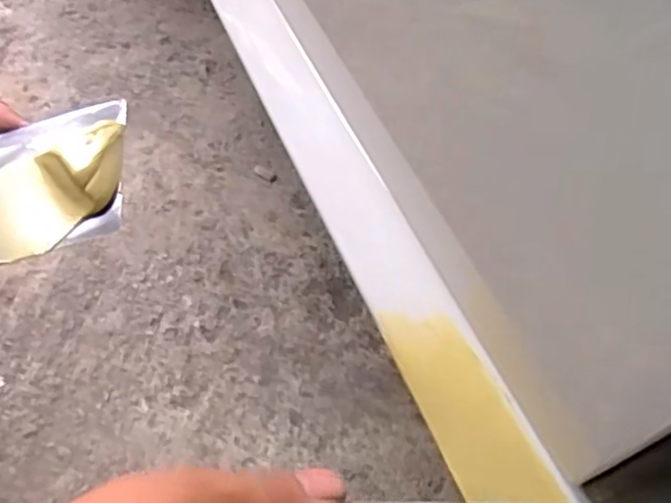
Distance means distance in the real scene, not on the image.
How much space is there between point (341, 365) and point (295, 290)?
0.077 metres

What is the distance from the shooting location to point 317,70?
308 millimetres

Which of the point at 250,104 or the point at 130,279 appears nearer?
the point at 130,279

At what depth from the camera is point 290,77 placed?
322 millimetres

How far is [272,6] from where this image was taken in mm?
336

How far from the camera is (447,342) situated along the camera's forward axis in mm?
245

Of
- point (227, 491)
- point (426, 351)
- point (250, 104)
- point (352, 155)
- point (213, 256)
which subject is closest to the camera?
point (227, 491)

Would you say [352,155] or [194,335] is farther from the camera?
[194,335]

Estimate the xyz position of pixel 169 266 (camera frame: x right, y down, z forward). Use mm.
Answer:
(-149, 13, 579)

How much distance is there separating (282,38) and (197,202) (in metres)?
0.325

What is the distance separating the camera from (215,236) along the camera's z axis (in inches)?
23.76

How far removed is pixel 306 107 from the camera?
0.315m

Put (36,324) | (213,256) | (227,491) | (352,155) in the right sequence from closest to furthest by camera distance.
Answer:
(227,491) → (352,155) → (36,324) → (213,256)

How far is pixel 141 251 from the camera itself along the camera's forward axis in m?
0.584

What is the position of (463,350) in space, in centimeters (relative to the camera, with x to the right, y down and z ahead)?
(4.4, 3.4, 24.0)

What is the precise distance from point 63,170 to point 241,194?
1.204ft

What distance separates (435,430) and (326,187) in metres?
0.114

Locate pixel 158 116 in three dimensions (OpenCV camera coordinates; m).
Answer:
(-0.193, -0.147, 0.690)

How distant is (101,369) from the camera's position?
519 mm

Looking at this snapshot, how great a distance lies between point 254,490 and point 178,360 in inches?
12.88

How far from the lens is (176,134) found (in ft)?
2.217

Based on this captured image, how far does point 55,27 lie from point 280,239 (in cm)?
42.8
